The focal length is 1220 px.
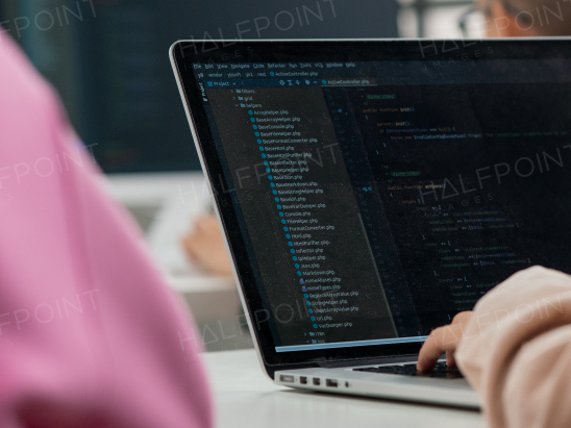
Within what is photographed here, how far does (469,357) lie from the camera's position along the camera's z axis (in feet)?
2.49

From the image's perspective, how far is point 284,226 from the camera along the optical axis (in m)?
0.87

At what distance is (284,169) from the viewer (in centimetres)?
89

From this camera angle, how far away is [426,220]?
912 millimetres

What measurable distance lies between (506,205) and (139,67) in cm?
98

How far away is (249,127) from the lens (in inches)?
35.0

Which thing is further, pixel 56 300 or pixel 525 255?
pixel 525 255

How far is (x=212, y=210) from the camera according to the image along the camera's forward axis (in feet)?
6.15

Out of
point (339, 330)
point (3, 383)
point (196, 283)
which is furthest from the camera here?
point (196, 283)

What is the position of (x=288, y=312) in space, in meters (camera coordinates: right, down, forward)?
(0.00, 0.07, 0.87)

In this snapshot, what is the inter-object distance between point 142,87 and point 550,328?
3.85ft

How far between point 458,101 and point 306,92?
0.13m

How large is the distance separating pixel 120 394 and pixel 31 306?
7cm

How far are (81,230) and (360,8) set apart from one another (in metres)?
1.37

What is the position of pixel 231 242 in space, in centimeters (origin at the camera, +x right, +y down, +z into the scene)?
(-4, 2, 85)

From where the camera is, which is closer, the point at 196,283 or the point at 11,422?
the point at 11,422

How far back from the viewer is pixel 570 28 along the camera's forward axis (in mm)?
1557

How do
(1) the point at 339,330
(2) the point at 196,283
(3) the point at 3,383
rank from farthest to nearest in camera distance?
(2) the point at 196,283, (1) the point at 339,330, (3) the point at 3,383

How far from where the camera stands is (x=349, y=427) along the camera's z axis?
2.45 feet

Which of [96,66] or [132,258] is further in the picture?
[96,66]

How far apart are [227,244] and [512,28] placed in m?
0.83

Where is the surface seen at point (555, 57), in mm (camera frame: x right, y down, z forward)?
(226, -130, 1004)

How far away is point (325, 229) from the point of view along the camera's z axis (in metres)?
0.88
